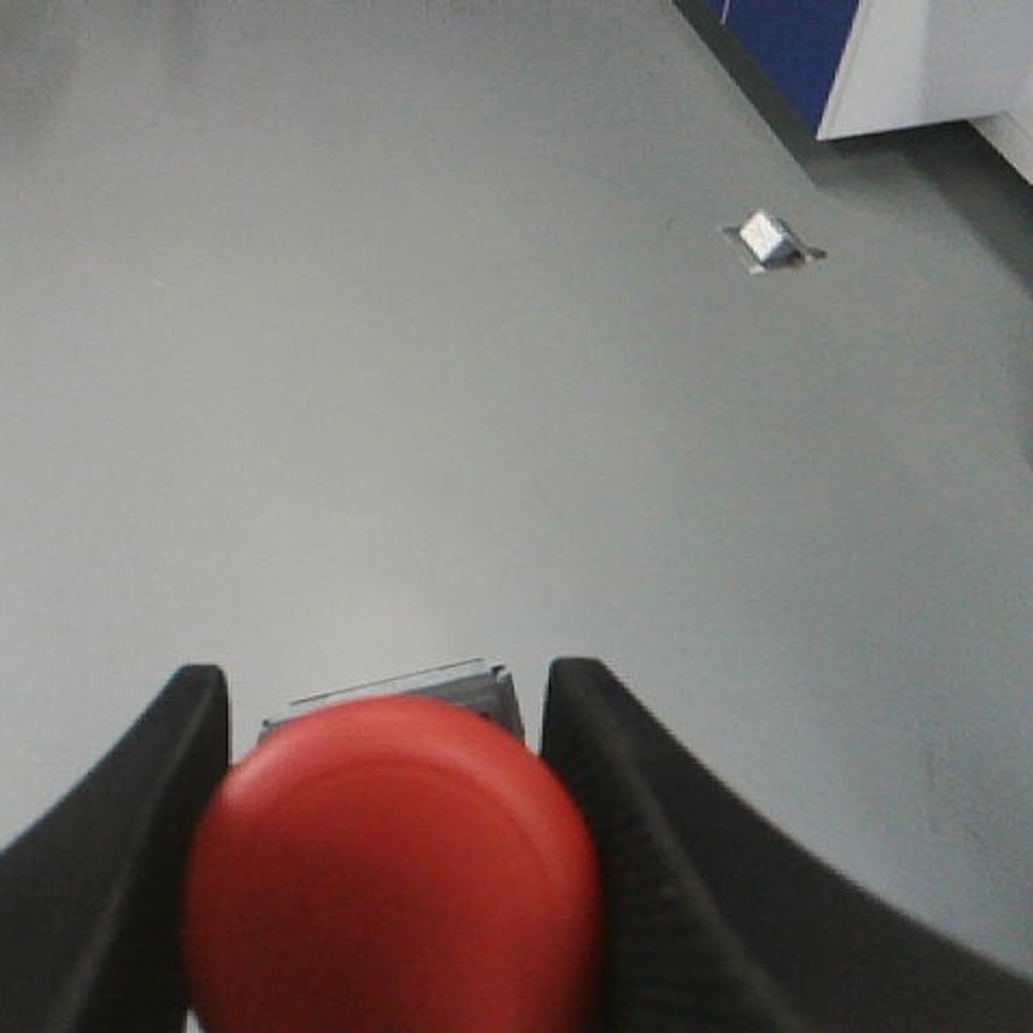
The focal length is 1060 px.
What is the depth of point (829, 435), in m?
1.47
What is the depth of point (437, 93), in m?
2.02
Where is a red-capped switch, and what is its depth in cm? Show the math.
Location: (397, 872)
Edge pixels: (190, 864), (597, 864)
Size in pixels = 597 − 190 = 407 px
True size ≈ 3.6 cm
Depth = focal length × true size ÷ size in pixels = 1060 × 3.6 ÷ 407 = 9.4 cm
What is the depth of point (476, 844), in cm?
9.9
